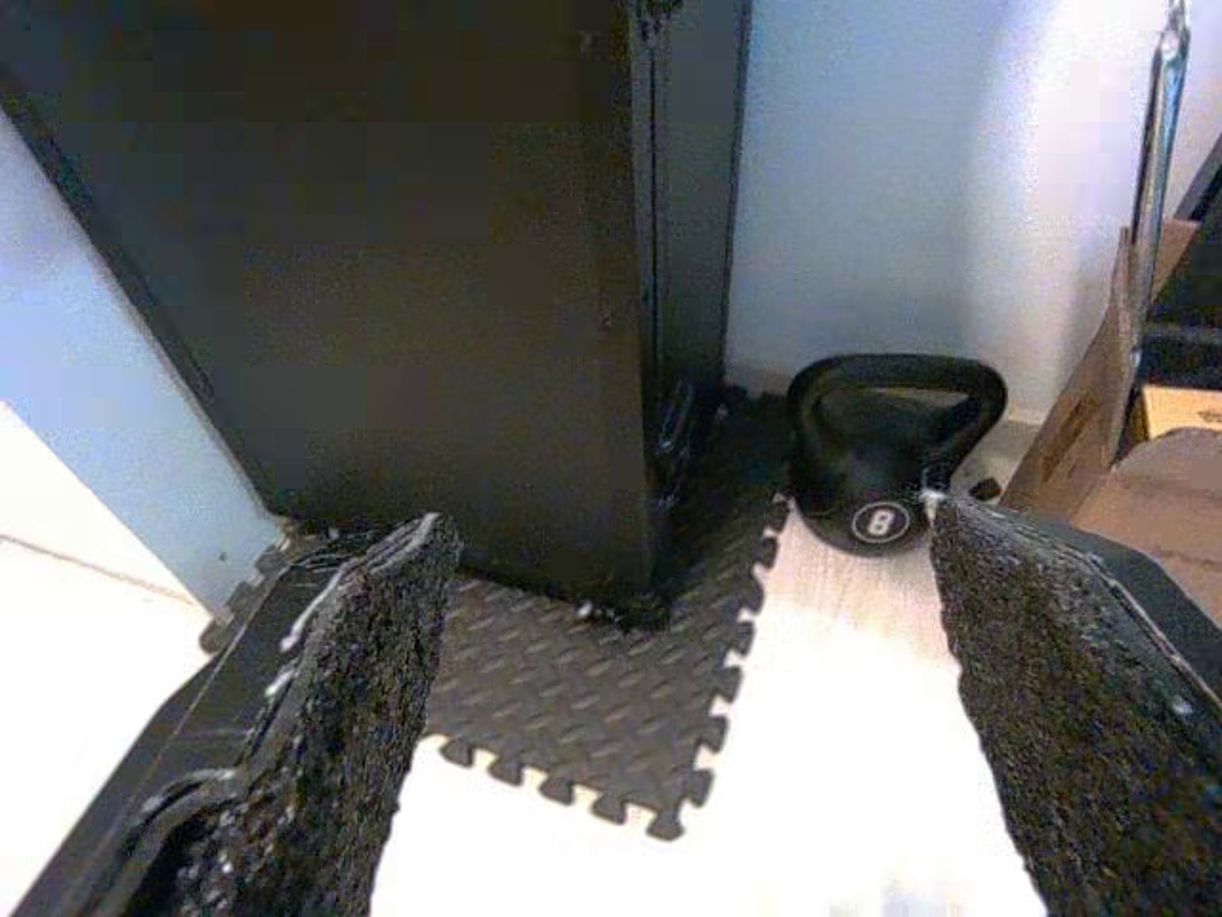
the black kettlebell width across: 7.7 inches.
